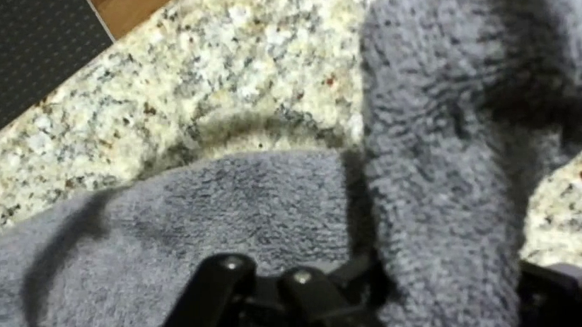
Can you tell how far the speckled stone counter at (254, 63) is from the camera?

It's 26.2 centimetres away.

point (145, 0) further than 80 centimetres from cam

yep

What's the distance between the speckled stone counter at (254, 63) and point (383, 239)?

It comes to 15.7 centimetres.

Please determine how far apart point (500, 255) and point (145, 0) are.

That's roughly 124.9 centimetres.

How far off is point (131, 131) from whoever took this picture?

Maybe 27.5 centimetres.

